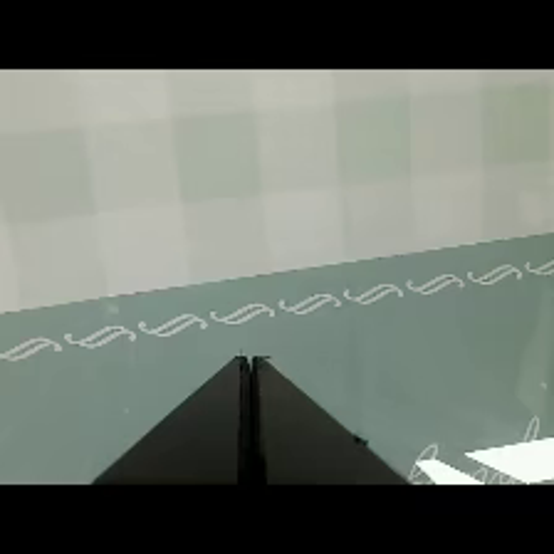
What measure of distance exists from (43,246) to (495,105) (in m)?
0.240

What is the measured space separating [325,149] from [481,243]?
102mm

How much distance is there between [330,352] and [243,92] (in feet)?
0.456

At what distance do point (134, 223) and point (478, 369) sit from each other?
20.6 cm

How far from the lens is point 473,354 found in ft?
1.095

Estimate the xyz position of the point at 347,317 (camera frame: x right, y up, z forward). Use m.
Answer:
(0.047, -0.016, 0.314)

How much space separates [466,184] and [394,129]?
0.050 m

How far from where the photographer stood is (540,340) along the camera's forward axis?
0.341 metres

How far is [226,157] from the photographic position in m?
0.287

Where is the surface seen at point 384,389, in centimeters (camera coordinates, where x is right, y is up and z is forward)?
(6.9, -5.6, 32.6)

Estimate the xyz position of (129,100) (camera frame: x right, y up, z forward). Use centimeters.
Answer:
(-5.9, 8.6, 27.3)

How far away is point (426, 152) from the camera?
0.308 m

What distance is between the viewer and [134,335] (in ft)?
0.960

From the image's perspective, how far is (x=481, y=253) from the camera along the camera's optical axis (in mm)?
324

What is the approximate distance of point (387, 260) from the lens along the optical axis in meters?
0.313

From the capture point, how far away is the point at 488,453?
0.347 meters

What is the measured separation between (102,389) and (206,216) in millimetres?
100

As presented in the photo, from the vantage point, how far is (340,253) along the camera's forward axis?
307 mm
